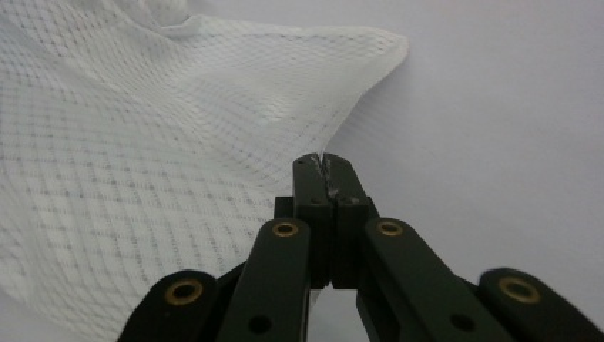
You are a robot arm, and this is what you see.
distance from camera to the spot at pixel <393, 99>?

203 mm

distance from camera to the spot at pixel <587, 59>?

192 mm

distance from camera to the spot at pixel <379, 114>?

199 mm

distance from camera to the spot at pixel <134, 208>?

161 mm

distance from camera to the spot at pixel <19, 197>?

167 mm

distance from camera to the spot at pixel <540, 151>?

171 mm

